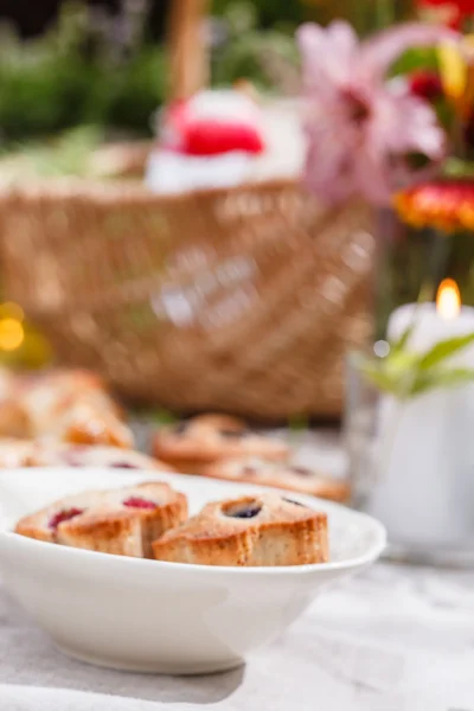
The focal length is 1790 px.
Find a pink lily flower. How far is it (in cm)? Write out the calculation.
Pixel: (366, 114)
Edges: (347, 24), (376, 204)
Apparent size = √((376 - 347)² + (204 - 24)²) = 182 px
Actual size ≈ 10.6 cm
Distance from the camera = focal length × actual size / apparent size = 1790 × 10.6 / 182 = 104.3 cm
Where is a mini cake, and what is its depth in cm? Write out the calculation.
Pixel: (249, 535)
Edges: (153, 544), (326, 529)
Apparent size = √((326 - 153)² + (544 - 529)²) = 174 px
Actual size ≈ 7.4 cm
Distance from the camera = focal length × actual size / apparent size = 1790 × 7.4 / 174 = 76.1 cm
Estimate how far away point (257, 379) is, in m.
1.366
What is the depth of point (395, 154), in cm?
105.6
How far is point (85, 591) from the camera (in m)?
0.754
